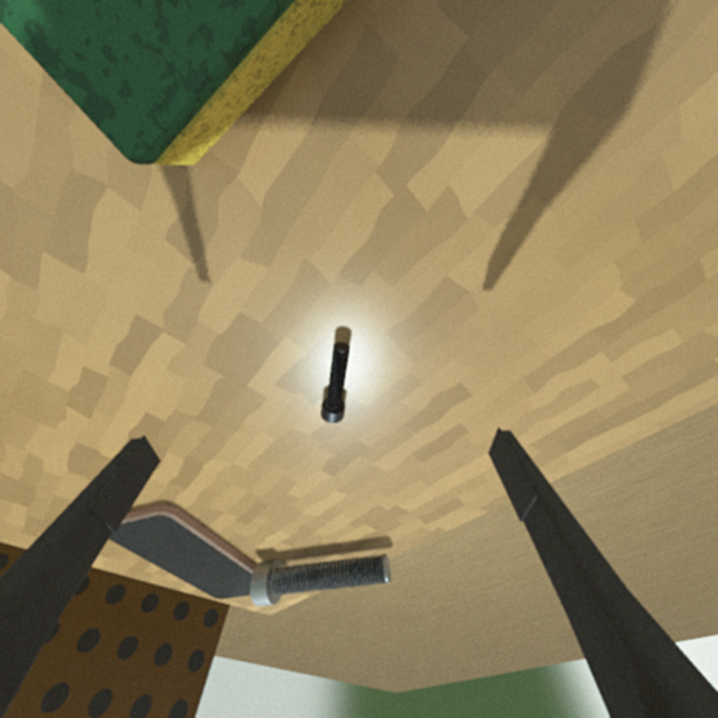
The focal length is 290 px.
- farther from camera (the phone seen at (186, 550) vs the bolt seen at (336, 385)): phone
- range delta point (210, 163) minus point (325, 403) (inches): -2.0
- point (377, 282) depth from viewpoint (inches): 4.6
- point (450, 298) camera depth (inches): 4.7
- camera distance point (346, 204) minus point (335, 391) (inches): -1.4
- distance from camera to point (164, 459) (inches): 7.2
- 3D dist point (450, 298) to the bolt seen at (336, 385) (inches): 2.5
